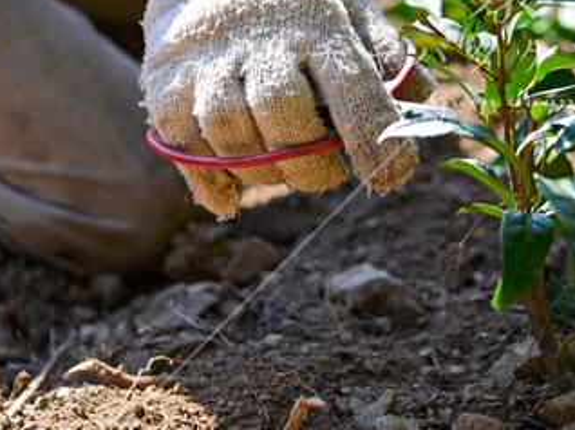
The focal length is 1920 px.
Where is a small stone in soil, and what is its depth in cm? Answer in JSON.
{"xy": [375, 293], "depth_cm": 97.1}
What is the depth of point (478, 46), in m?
0.803
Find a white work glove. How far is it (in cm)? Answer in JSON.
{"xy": [259, 46], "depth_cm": 85.0}
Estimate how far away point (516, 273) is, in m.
0.734
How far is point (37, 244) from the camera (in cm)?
112.0
